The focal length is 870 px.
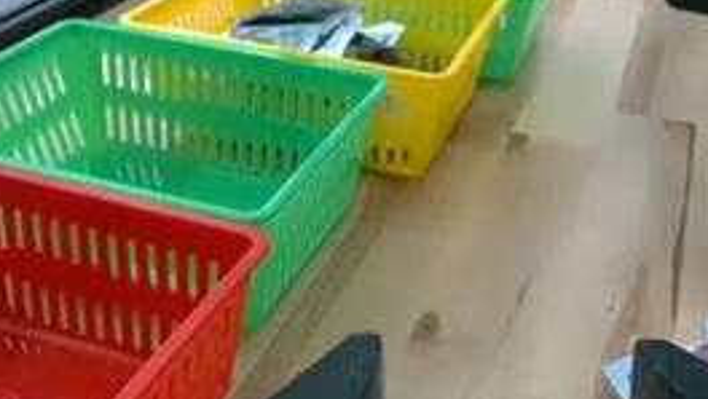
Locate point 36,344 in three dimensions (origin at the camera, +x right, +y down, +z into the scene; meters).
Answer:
(-0.110, 0.051, 0.314)

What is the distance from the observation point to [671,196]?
398 mm

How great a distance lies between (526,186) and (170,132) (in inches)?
6.74

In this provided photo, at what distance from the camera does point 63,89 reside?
16.29 inches

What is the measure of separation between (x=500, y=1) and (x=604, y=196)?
0.124 meters

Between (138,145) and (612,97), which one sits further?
(612,97)

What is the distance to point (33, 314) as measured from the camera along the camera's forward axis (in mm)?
318

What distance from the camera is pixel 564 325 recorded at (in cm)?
32.2

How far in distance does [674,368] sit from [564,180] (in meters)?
0.325

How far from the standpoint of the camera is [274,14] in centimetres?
47.6

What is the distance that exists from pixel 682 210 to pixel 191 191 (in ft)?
0.744

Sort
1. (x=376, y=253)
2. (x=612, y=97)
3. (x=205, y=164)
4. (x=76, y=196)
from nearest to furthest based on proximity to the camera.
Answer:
(x=76, y=196) → (x=376, y=253) → (x=205, y=164) → (x=612, y=97)

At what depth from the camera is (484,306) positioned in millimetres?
333

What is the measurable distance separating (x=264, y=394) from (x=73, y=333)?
72mm

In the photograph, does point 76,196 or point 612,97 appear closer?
point 76,196

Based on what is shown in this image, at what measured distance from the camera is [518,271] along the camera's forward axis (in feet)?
1.150

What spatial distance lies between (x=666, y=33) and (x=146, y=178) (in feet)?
1.165

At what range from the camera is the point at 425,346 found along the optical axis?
0.314 m

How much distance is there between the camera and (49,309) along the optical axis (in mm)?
314

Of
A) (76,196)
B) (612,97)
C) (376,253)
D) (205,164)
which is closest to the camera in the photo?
(76,196)

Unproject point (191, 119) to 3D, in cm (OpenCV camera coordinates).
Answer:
(-7.4, -3.7, 41.5)

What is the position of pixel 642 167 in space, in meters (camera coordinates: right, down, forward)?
(0.144, -0.016, 0.422)

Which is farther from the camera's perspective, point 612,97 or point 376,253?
point 612,97
